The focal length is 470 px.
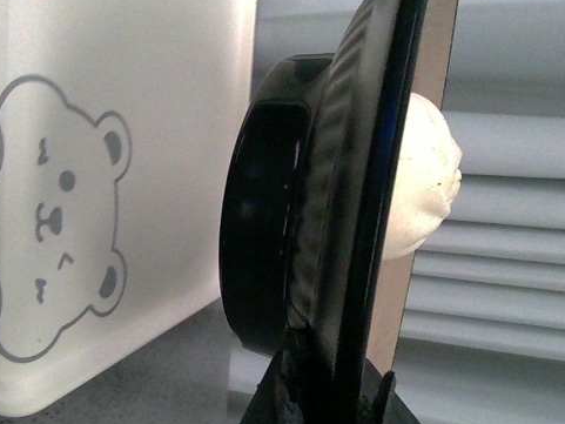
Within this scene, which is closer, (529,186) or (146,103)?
(146,103)

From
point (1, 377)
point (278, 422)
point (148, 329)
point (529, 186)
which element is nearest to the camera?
point (278, 422)

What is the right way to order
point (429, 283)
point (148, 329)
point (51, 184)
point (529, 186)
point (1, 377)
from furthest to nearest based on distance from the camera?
point (429, 283), point (529, 186), point (148, 329), point (51, 184), point (1, 377)

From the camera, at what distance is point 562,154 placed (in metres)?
0.381

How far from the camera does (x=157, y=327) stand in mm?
276

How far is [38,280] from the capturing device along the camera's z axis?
18.1 cm

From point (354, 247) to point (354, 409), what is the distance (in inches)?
0.99

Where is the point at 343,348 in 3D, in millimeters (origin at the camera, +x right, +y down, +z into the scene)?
(9, 21, 70)

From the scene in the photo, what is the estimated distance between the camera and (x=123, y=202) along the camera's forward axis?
0.241 m

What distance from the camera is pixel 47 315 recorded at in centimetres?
18.8

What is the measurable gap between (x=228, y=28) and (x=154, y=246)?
20.0cm

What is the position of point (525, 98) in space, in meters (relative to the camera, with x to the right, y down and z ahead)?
(0.202, -0.095, 0.400)

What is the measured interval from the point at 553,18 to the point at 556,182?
0.424ft

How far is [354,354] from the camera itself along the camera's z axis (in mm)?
70

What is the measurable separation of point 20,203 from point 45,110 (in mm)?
38

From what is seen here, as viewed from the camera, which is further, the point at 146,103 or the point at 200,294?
the point at 200,294

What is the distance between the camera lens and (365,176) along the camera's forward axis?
0.069 m

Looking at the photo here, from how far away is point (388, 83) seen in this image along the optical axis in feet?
0.228

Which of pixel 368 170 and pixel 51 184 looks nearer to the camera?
pixel 368 170

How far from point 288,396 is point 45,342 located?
0.504ft

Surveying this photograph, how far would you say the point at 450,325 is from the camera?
0.416 metres

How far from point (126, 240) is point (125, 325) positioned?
48 mm

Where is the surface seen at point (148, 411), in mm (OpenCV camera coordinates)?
(-89, 132, 299)
